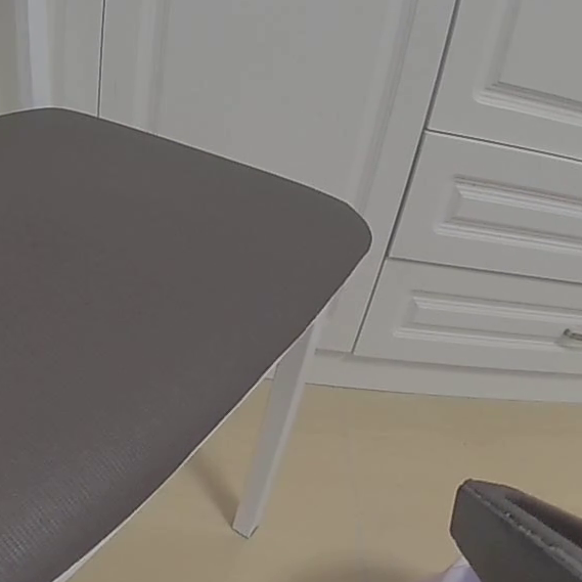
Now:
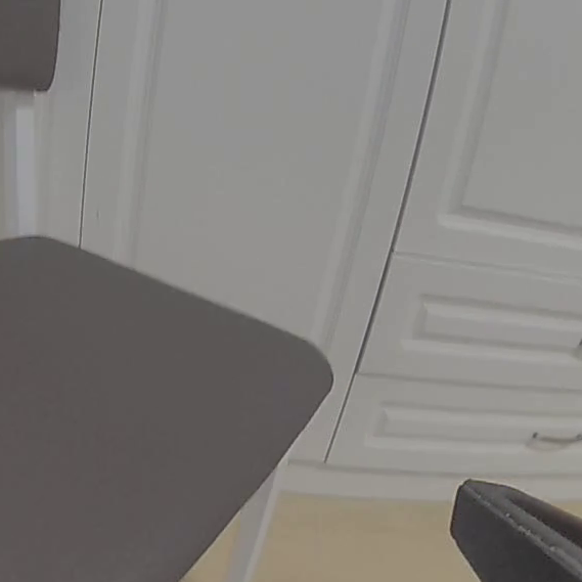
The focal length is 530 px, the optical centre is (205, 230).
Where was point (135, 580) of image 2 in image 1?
[163, 426]
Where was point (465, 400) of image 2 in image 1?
[497, 292]
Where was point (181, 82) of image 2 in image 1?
out of view
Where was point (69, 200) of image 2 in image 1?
[86, 78]
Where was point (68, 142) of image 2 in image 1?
[84, 16]
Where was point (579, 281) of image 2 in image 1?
out of view
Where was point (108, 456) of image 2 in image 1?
[133, 301]
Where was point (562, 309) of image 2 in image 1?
out of view
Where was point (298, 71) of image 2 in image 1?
out of view
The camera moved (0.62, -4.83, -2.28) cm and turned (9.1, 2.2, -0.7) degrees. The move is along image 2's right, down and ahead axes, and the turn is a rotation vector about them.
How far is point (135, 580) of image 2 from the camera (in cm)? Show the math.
Same point in image 1: (163, 426)
Lens distortion: too large to triangulate
Estimated depth ≈ 21.2 cm
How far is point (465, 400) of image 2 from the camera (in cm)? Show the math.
Same point in image 1: (497, 292)
Lens distortion: too large to triangulate
Estimated depth ≈ 73.8 cm
